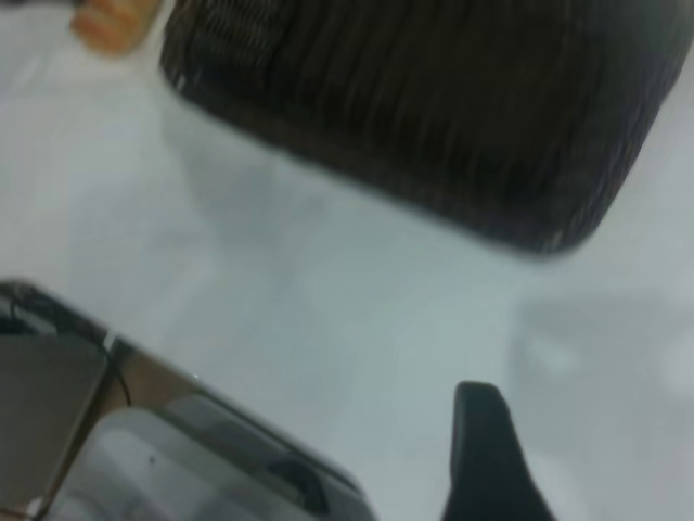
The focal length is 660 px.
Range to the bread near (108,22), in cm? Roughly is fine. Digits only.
55

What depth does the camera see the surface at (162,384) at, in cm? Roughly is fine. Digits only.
54

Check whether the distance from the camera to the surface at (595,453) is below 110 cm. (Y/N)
Y.

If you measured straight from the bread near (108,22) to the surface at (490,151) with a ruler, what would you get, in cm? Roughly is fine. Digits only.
33

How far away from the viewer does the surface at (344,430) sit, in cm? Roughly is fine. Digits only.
50

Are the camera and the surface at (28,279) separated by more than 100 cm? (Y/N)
N.

